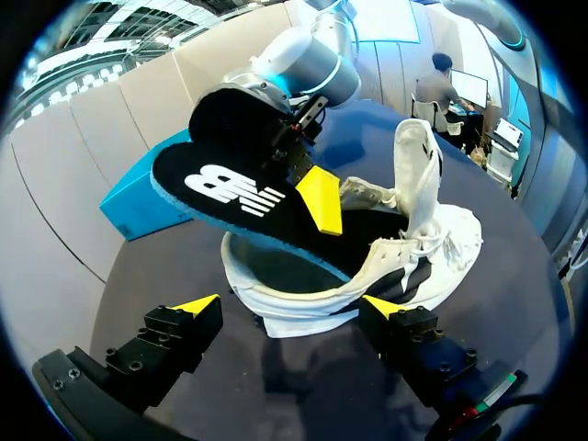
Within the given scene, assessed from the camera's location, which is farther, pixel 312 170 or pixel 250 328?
pixel 250 328

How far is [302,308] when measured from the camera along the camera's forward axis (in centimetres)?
13.5

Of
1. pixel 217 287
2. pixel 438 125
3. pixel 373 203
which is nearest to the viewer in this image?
pixel 373 203

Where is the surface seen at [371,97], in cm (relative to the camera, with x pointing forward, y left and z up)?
(166.9, -87.3, 139.9)

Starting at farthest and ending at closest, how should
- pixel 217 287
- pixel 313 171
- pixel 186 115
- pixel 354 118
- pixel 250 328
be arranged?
pixel 186 115 → pixel 354 118 → pixel 217 287 → pixel 250 328 → pixel 313 171

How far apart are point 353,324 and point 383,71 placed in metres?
2.309

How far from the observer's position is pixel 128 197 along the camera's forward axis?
30.8 centimetres

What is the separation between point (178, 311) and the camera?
6.8cm

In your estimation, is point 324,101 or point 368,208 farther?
point 368,208

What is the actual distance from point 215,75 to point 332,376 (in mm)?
2673

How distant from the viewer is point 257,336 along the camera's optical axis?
0.626ft

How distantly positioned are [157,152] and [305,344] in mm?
774

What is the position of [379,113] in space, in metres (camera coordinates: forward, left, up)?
(0.596, -0.334, 0.425)

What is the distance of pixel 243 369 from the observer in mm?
164

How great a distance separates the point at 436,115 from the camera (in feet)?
4.095

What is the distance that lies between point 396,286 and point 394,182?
244mm

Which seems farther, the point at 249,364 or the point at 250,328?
the point at 250,328

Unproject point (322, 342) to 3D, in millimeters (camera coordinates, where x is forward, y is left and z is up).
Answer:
(173, -31, -121)

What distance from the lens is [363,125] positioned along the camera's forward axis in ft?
1.731

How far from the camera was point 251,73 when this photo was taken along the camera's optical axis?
210 millimetres

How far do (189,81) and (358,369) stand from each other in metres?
2.924

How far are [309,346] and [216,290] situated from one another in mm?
147

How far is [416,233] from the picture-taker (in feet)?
0.400
